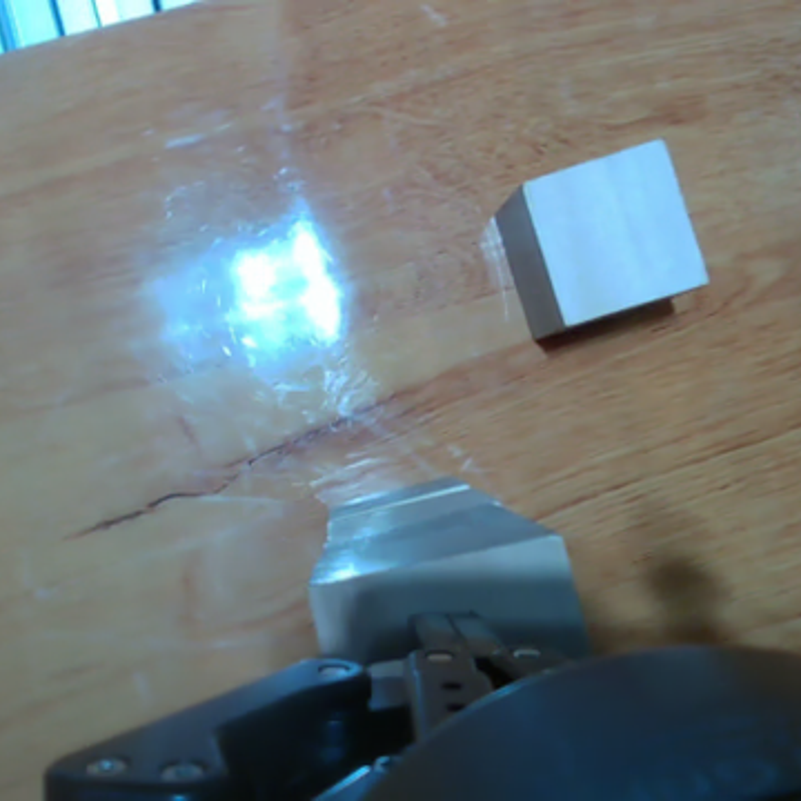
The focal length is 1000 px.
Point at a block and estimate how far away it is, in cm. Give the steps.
Location: (592, 221)
Endpoints: (512, 267), (685, 210)
Apparent span = √((685 - 512)² + (267 - 210)²) = 182 px
Actual span ≈ 7.3 cm
Depth = focal length × actual span / apparent span = 1000 × 7.3 / 182 = 40.1 cm
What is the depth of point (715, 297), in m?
0.453
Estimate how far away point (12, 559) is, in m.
0.462
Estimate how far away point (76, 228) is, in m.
0.465
